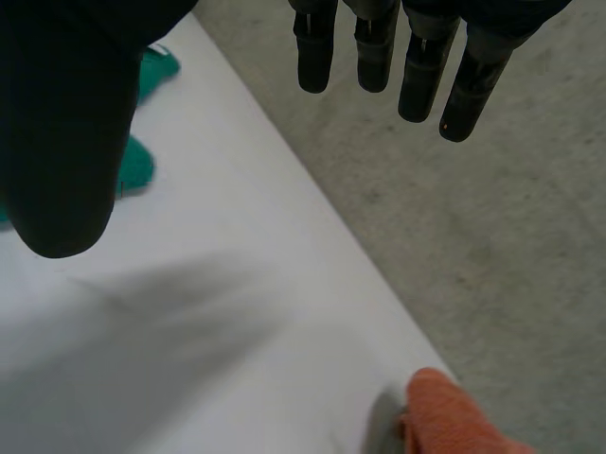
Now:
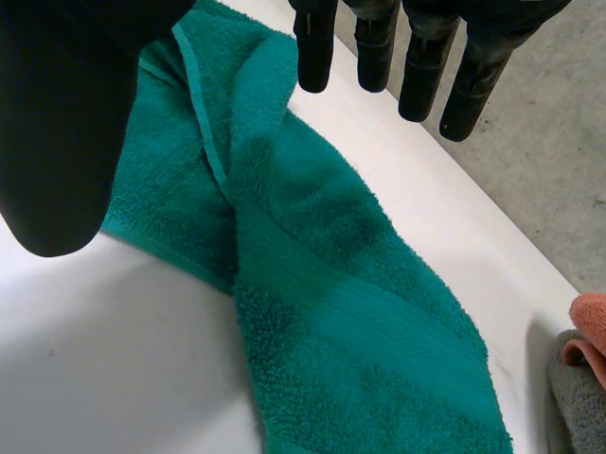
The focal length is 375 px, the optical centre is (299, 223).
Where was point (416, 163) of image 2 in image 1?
[301, 226]
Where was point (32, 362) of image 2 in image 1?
out of view
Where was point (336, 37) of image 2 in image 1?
[252, 96]
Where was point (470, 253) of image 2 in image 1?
[334, 320]
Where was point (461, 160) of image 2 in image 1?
[352, 226]
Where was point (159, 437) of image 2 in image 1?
out of view
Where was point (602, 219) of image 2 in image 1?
[463, 295]
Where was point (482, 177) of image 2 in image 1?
[369, 245]
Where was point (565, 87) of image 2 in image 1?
[439, 175]
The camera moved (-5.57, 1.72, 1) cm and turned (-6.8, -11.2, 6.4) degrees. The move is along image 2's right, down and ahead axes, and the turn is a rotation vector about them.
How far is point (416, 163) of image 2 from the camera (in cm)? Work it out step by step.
In image 1: (301, 226)
Lens distortion: small
Corrected for the turn = (301, 226) rotated by (6.8, 11.2, -6.4) degrees = (373, 176)
Parallax in x = 373 - 416 = -43 px
Pixels from centre = 373 - 299 = 74 px
Depth = (focal length * move right - pixels from centre * move ahead) / parallax = (375 * (-5.57) - 74 * 1) / (-43) = (-2088.75 - 74) / (-43) = -2162.75 / (-43) = 50.3 cm
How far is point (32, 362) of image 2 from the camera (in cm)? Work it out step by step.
In image 1: out of view, so can't triangulate
Estimated depth: about 12.6 cm
